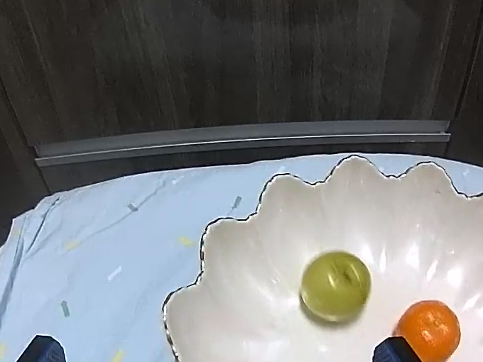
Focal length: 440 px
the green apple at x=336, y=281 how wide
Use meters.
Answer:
about 0.047 m
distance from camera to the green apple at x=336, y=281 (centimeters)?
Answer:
about 27.9 cm
